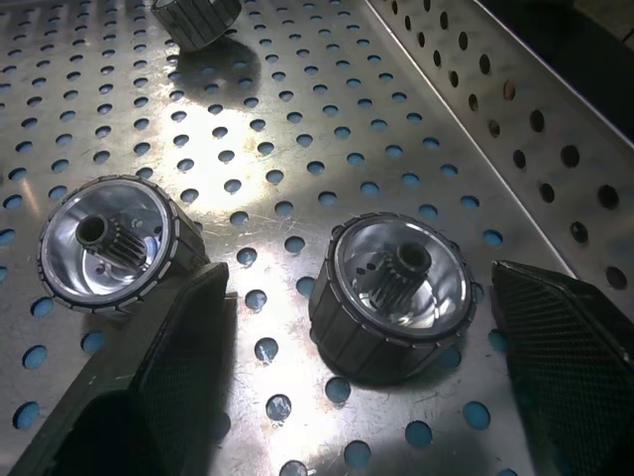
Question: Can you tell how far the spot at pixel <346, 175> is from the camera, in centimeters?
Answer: 14.1 centimeters

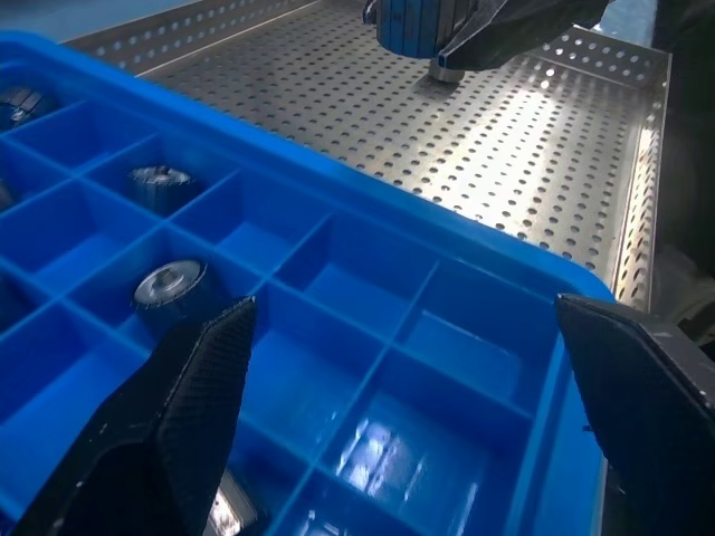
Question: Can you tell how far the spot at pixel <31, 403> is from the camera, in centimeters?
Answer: 17.3 centimeters

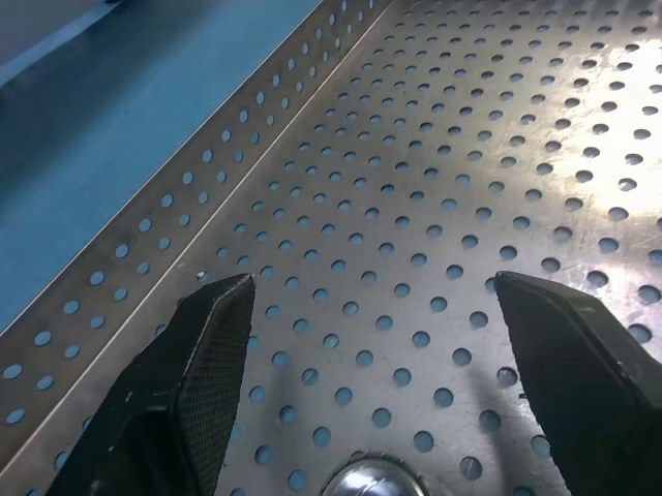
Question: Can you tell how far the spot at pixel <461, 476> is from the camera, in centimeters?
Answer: 12.6 centimeters

